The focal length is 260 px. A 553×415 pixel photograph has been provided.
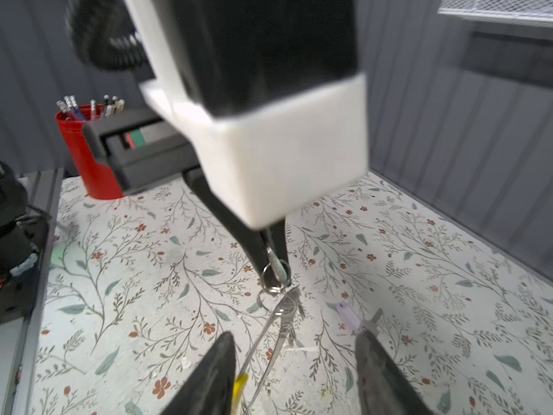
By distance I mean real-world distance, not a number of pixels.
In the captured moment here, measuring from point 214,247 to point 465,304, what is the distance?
1.374 feet

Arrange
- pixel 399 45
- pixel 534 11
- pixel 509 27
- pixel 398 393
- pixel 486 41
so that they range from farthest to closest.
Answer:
1. pixel 399 45
2. pixel 486 41
3. pixel 509 27
4. pixel 534 11
5. pixel 398 393

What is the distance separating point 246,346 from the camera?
333 millimetres

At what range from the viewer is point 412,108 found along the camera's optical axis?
0.602 metres

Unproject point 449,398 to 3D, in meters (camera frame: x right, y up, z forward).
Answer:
(0.201, -0.206, 0.285)

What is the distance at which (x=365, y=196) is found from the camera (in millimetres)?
610

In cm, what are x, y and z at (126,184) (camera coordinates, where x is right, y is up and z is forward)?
(-5.7, 0.9, 10.4)

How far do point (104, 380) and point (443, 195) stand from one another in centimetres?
68.9

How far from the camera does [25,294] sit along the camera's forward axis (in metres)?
0.378

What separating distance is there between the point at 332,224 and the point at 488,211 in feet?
1.100

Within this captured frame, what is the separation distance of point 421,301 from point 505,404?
0.134 metres

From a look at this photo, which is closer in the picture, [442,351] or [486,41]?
[442,351]

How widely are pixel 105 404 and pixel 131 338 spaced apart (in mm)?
66

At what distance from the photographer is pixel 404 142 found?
0.644 metres

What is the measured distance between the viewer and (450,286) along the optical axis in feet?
1.334

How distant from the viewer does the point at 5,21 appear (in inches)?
20.02

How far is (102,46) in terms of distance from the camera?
3.43 inches

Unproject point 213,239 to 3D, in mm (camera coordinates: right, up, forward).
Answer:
(-113, -54, 479)

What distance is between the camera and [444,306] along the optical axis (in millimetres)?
378

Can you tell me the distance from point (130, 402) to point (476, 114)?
0.698 metres

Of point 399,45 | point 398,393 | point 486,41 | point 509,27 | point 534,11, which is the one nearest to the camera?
point 398,393

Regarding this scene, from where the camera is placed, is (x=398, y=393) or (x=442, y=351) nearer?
(x=398, y=393)

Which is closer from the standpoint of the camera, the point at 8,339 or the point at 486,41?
the point at 8,339
